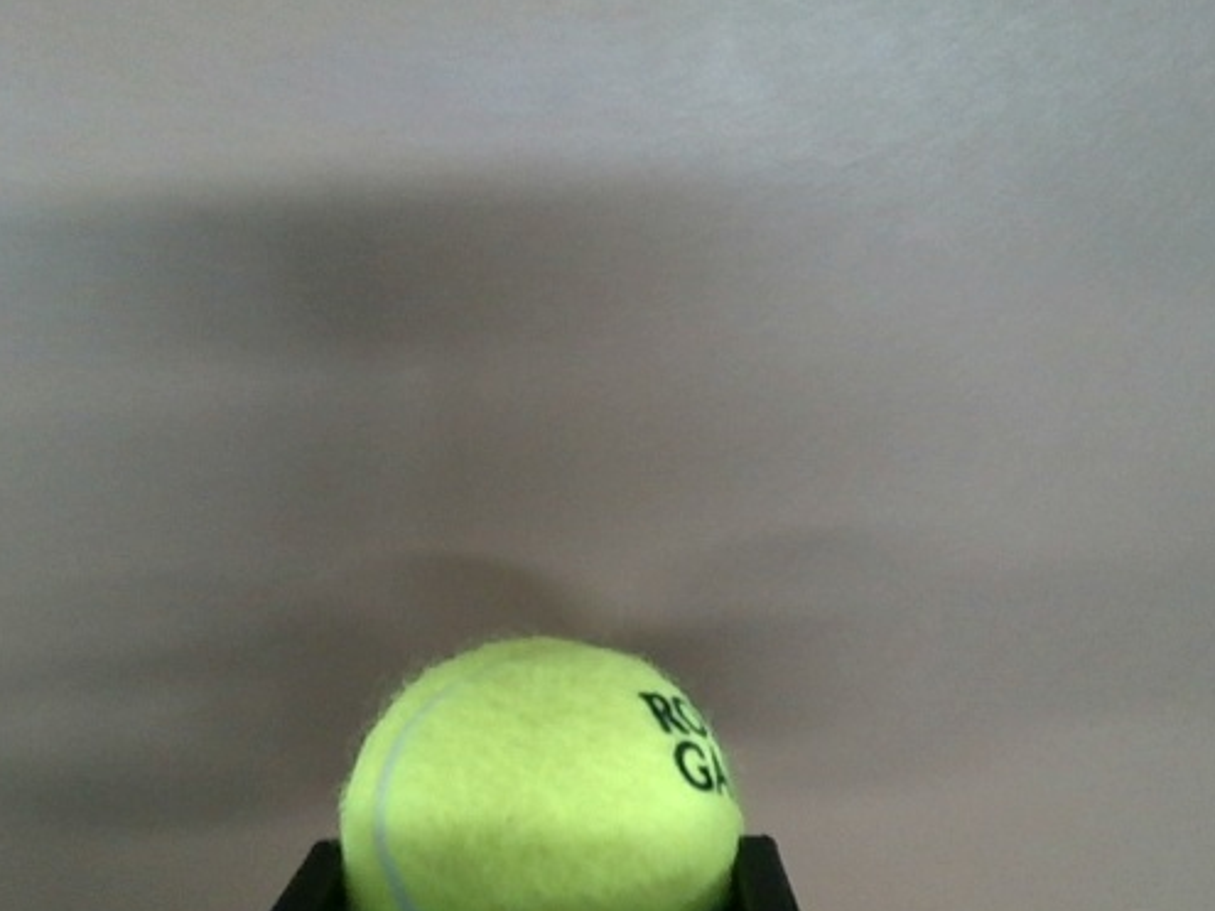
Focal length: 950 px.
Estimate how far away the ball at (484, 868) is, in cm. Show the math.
Actual size ~ 5.8 cm
Endpoints: (347, 868), (730, 868)
Size in pixels = 730 - 347 = 383 px
Distance from the camera = focal length * actual size / size in pixels = 950 * 5.8 / 383 = 14.4 cm
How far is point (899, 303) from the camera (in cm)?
19.6
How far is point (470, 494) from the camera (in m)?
0.211
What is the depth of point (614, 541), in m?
0.215
